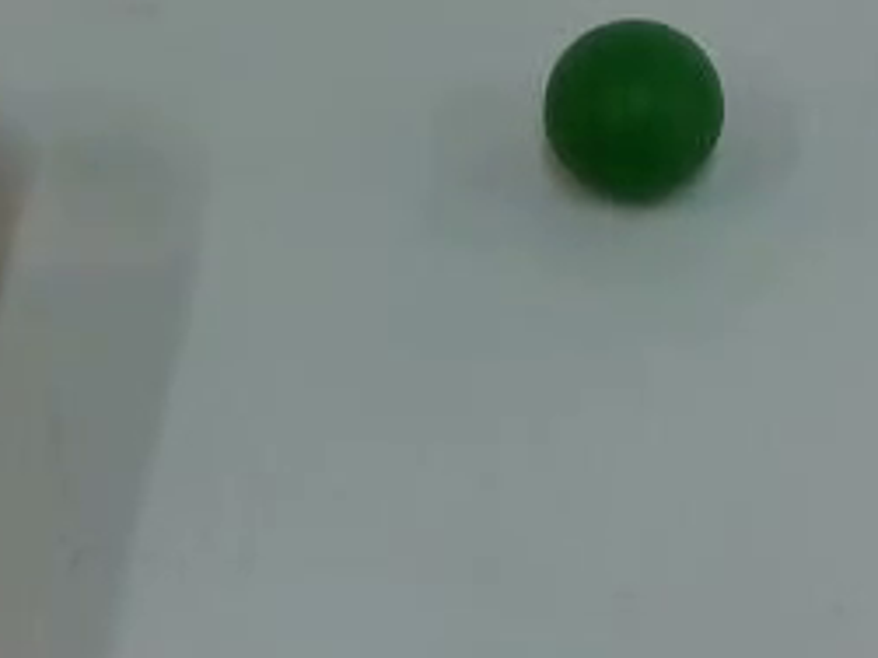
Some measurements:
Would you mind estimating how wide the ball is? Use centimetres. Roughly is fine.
roughly 4 centimeters
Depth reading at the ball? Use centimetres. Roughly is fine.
Around 51 centimeters.
